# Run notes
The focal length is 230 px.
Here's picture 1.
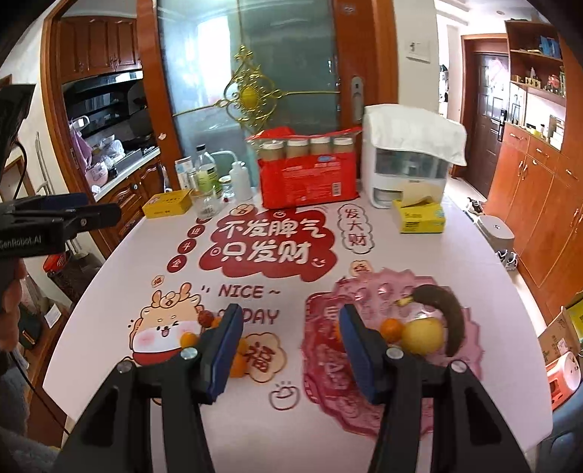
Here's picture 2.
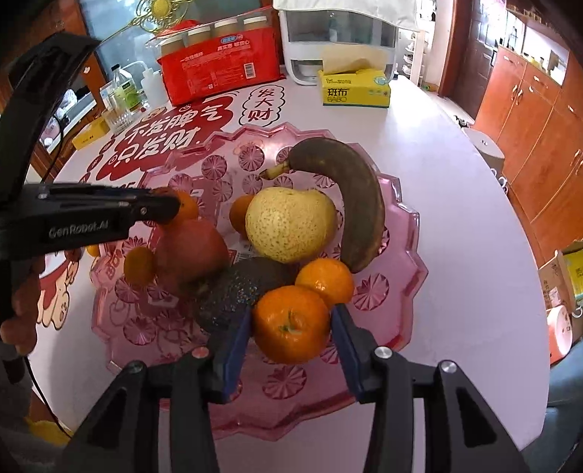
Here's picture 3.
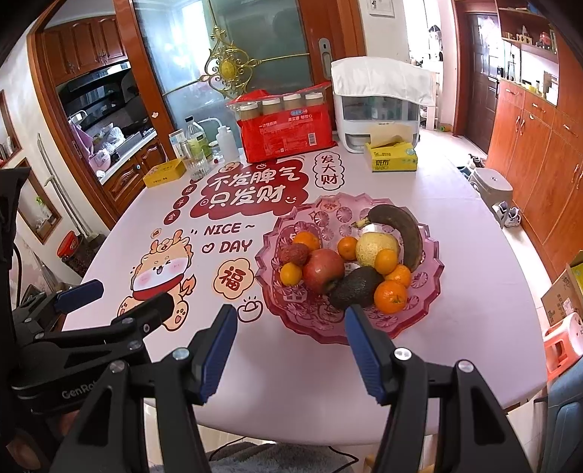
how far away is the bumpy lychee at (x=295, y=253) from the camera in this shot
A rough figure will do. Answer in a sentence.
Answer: The bumpy lychee at (x=295, y=253) sits about 0.33 m away.
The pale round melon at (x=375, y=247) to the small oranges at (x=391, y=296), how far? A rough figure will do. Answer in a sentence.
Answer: It's about 0.08 m.
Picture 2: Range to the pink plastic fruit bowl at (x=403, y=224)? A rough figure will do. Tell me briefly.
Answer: About 0.15 m.
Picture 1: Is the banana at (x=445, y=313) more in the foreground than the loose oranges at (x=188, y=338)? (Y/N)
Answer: Y
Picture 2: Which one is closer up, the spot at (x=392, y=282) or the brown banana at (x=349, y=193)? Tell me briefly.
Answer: Going with the spot at (x=392, y=282).
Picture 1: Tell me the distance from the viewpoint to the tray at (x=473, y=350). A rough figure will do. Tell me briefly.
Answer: Depth: 0.22 m.
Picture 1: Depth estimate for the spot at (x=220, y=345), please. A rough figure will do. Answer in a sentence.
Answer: It's roughly 0.08 m from the lens.
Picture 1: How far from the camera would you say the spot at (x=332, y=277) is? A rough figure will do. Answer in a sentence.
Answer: I'd say 0.46 m.
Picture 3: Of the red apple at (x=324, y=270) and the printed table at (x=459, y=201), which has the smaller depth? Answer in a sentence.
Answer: The red apple is nearer.
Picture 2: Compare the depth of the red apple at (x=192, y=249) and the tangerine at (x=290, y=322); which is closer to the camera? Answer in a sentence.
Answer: That's the tangerine.
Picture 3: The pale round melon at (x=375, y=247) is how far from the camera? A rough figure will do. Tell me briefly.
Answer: 0.31 m from the camera.
